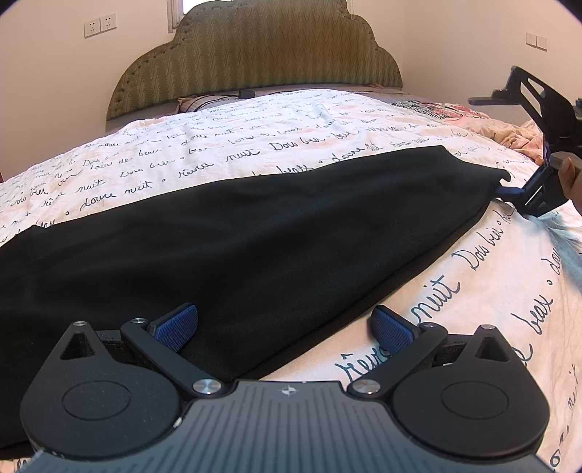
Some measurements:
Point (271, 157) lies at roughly 30.2 cm from the camera.
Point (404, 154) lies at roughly 29.6 cm from the camera.
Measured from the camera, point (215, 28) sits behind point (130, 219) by 81.9 cm.
